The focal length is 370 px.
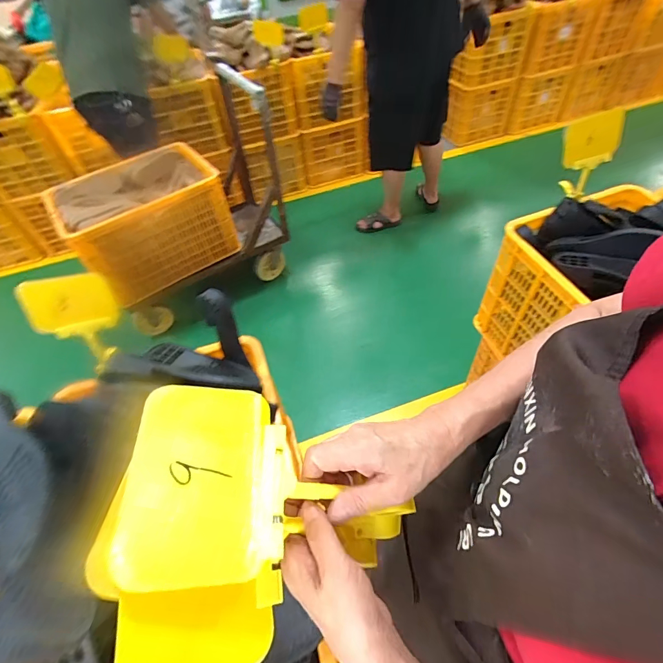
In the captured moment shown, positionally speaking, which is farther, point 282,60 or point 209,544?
point 282,60

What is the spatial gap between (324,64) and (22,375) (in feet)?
7.887

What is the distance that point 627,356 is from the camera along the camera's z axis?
0.677 ft

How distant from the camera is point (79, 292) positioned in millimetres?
678

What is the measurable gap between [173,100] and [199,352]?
1727 millimetres

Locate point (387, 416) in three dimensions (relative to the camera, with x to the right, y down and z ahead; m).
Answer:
(0.218, 0.334, 1.434)

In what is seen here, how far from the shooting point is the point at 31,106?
176.4 centimetres

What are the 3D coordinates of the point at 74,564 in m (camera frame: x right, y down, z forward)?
(-0.282, 0.255, 0.402)

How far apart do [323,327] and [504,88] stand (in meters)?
1.916

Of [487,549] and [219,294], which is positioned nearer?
[487,549]

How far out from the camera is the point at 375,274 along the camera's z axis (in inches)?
76.95

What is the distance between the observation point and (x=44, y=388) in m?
2.146

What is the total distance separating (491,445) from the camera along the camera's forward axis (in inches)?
14.00

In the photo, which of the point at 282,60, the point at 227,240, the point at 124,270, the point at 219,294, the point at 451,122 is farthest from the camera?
the point at 451,122

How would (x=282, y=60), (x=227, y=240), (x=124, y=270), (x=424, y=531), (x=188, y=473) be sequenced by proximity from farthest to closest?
(x=282, y=60)
(x=227, y=240)
(x=124, y=270)
(x=424, y=531)
(x=188, y=473)

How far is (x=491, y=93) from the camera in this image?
228.3 centimetres

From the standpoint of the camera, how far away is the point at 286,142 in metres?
2.097

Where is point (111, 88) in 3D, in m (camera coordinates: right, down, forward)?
(-0.887, -0.978, 1.478)

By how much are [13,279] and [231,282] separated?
4.317 feet

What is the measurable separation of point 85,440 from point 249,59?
2247mm

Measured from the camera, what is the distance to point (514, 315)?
3.332ft

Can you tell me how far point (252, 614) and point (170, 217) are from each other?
1.474m

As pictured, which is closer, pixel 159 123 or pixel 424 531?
pixel 424 531
